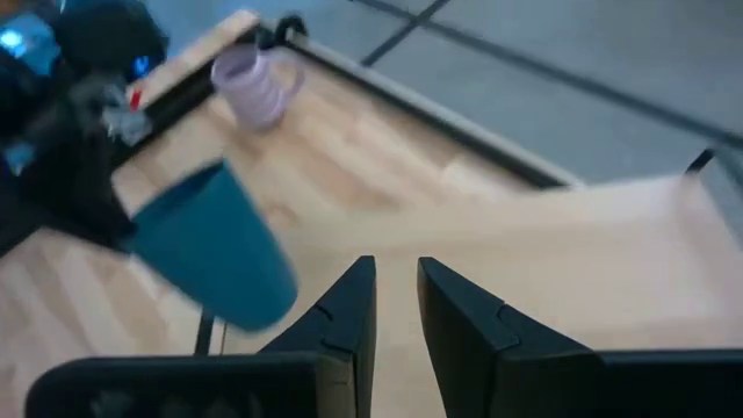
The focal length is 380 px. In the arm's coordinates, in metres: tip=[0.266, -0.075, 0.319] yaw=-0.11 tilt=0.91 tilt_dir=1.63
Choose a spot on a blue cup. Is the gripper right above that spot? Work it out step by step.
Blue cup: at (202, 239)
Going straight down, the gripper lands at: (448, 387)
Error right in the picture ≈ -0.118 m
Error up in the picture ≈ 0.052 m
Picture right, in the arm's axes = (cos(yaw), sin(yaw)) = (cos(-0.11), sin(-0.11)) = (0.994, -0.110)
Picture up, in the arm's axes = (-sin(yaw), cos(yaw)) = (0.110, 0.994)
Move = error right × picture right + error up × picture up = -0.118 × (0.994, -0.110) + 0.052 × (0.110, 0.994) = (-0.112, 0.065) m
Target = tip + move = (0.266, -0.075) + (-0.112, 0.065) = (0.154, -0.010) m
Length of the move = √((-0.112)² + 0.065²) = 0.129 m
Lined up (within 0.02 m)? 0.129 ≥ 0.02, so no
